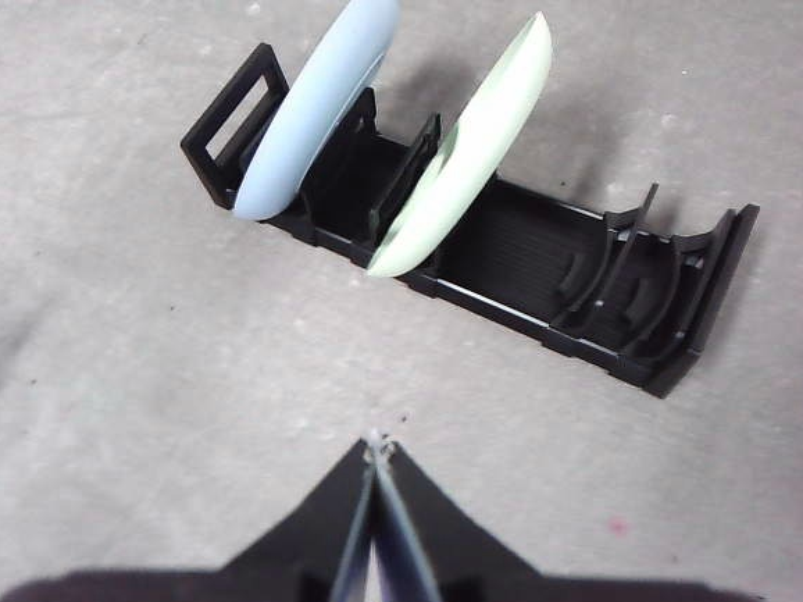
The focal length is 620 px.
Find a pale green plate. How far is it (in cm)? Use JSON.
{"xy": [468, 146], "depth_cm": 33.4}
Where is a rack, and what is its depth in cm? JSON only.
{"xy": [524, 278], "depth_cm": 48.2}
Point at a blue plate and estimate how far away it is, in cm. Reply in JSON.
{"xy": [317, 104], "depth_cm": 38.3}
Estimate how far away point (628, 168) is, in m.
0.52
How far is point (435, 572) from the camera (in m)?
0.08
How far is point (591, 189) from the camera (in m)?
0.52
